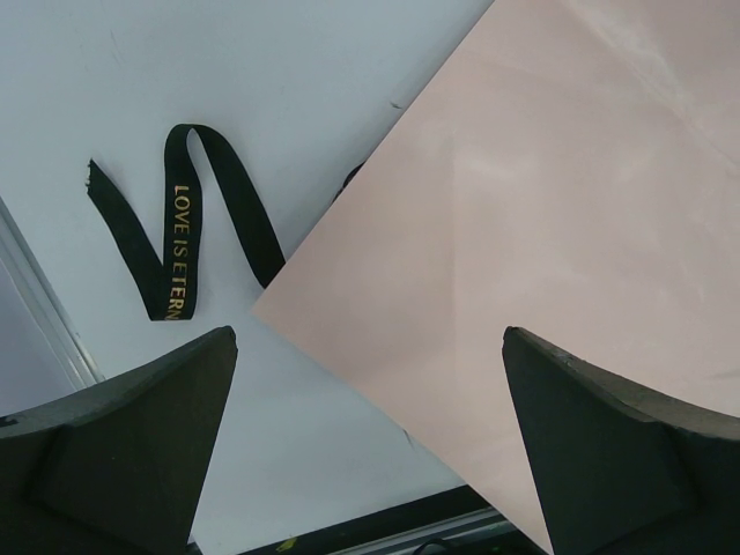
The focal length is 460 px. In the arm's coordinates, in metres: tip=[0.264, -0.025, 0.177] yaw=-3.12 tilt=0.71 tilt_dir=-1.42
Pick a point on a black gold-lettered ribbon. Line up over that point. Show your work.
Black gold-lettered ribbon: at (168, 286)
Where the gripper would land: (398, 267)
Gap right in the image ≈ -0.156 m
Gap up in the image ≈ -0.014 m
Image right, in the arm's axes = (cos(yaw), sin(yaw)) = (cos(-3.12), sin(-3.12)) = (-1.000, -0.022)
Image up, in the arm's axes = (-sin(yaw), cos(yaw)) = (0.022, -1.000)
Move = gap right × image right + gap up × image up = -0.156 × (-1.000, -0.022) + (-0.014) × (0.022, -1.000) = (0.156, 0.017) m
New position = tip + move = (0.264, -0.025) + (0.156, 0.017) = (0.420, -0.008) m
Length of the move = √(0.156² + 0.017²) = 0.157 m
Lined up before moving (within 0.02 m)? 0.157 ≥ 0.02, so no
